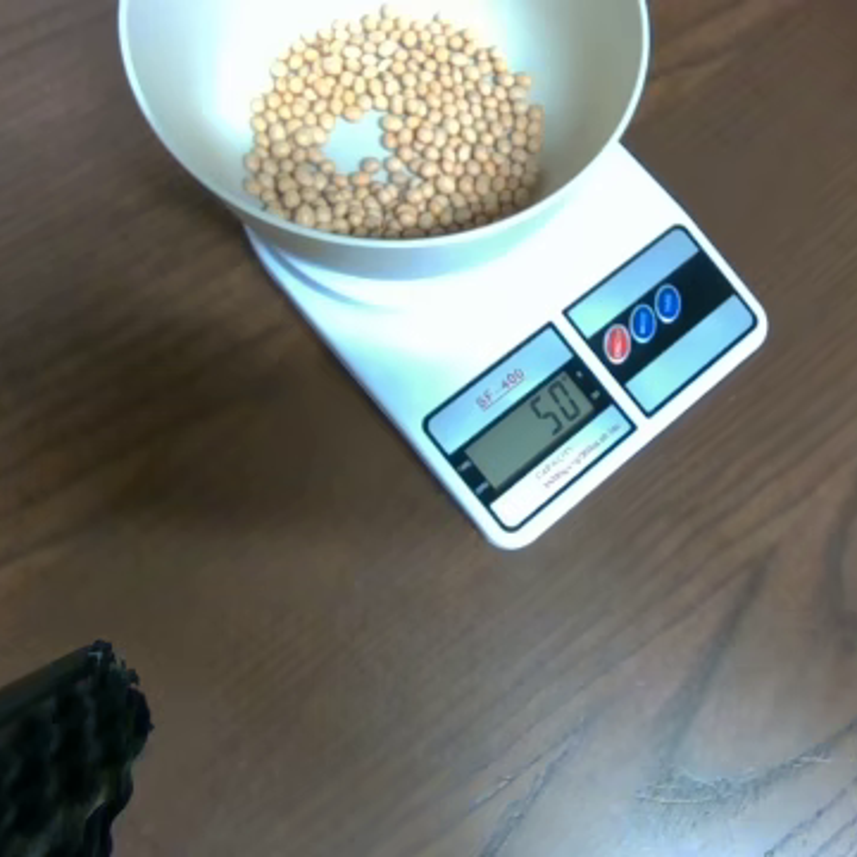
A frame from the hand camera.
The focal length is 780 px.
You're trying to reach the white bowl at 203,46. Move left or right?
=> left
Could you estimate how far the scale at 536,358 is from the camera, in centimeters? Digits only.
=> 30.5
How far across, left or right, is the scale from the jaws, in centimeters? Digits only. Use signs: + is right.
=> 1.0
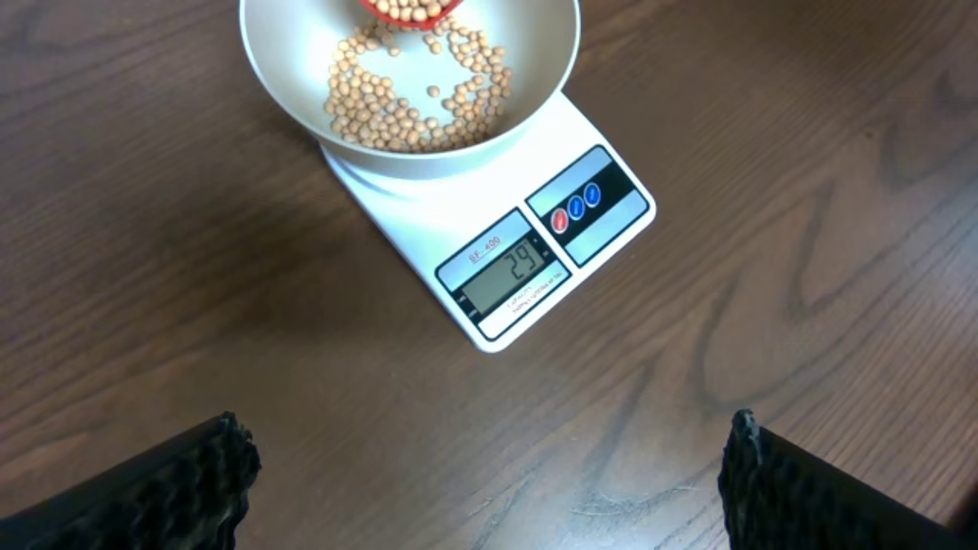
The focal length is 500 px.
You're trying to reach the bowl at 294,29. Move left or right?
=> left
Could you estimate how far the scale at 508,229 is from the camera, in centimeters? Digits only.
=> 30.5
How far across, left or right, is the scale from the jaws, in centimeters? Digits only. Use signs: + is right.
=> 1.0
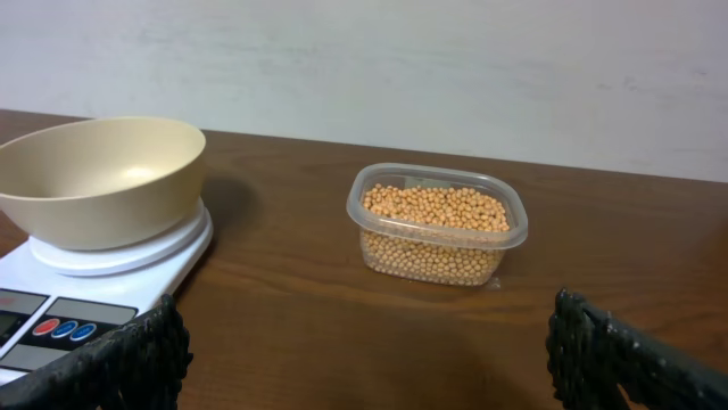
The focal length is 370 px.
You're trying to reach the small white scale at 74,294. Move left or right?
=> left
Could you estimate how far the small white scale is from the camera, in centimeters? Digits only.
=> 29.2
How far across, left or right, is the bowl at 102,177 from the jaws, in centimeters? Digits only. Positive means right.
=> -27.1
